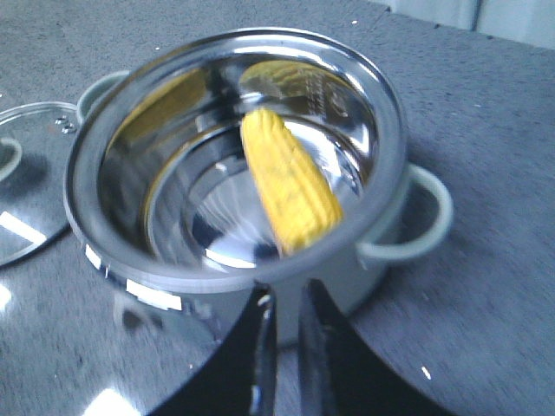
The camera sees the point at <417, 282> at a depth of 36.2 cm.
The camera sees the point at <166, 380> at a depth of 34.3 cm.
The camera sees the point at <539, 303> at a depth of 33.9 cm.
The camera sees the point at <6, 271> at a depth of 42.4 cm.
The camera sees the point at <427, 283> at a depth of 36.0 cm.
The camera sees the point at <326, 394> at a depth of 6.8 cm.
